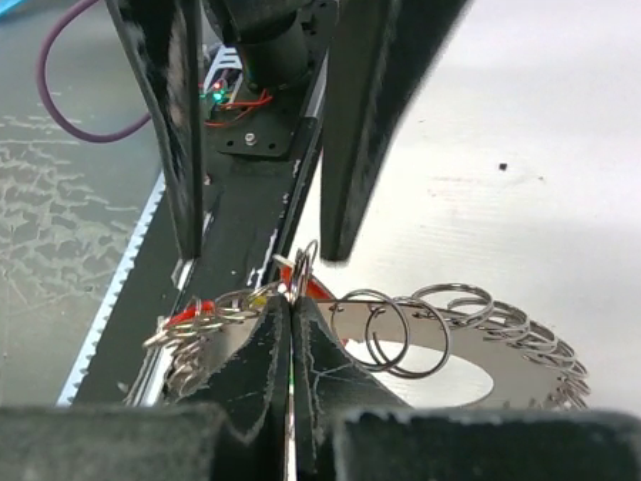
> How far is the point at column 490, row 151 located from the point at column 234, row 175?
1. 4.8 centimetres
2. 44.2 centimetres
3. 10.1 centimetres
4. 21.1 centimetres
4
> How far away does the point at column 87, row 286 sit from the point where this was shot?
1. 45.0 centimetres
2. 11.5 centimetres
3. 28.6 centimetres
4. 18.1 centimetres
1
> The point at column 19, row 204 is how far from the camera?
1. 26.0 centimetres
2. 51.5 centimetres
2
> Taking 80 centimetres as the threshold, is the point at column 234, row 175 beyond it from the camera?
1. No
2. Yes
1
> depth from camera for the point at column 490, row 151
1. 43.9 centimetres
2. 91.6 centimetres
1
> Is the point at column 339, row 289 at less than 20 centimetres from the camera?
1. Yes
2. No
2
